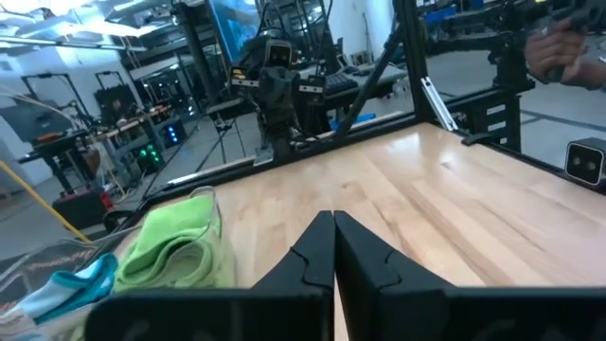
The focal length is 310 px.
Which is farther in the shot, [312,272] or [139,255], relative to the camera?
[139,255]

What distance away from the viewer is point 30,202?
14.372 ft

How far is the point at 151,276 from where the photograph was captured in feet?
1.003

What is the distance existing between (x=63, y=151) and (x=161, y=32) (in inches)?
87.76

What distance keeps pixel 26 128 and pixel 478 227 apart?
450.4 cm

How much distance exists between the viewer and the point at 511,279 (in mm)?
282

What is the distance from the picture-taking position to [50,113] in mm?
3530

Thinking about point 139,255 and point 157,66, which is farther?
point 157,66

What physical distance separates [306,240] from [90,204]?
405.5 cm

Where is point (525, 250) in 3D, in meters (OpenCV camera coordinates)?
(0.224, 0.078, 0.309)

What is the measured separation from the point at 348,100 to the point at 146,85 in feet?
14.668

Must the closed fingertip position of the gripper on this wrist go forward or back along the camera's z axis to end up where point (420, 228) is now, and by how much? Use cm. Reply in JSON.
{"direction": "forward", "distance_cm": 27.9}

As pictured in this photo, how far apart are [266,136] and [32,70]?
197.79 inches

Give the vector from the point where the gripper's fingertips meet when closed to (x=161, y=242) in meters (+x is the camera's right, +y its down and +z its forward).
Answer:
(-0.158, 0.051, 0.203)

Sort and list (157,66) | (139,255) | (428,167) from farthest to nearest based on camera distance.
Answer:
(157,66) > (428,167) > (139,255)

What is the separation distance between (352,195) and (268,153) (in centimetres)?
35.3

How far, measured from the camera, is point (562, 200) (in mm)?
360

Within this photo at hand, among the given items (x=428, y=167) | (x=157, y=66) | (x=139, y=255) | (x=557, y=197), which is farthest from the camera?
(x=157, y=66)

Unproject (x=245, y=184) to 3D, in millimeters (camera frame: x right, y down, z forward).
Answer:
(-143, 26, 735)

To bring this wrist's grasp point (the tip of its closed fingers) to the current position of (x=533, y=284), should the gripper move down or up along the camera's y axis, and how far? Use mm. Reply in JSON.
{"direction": "down", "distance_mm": 84}

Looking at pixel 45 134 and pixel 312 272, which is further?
pixel 45 134

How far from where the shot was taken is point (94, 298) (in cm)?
31.7

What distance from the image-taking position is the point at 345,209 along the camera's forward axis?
491 mm

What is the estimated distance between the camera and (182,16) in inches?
46.20

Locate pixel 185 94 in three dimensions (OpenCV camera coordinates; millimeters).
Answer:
(-1883, -1239, 4777)

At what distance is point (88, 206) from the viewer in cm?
335.0

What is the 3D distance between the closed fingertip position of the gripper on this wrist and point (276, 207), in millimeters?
461
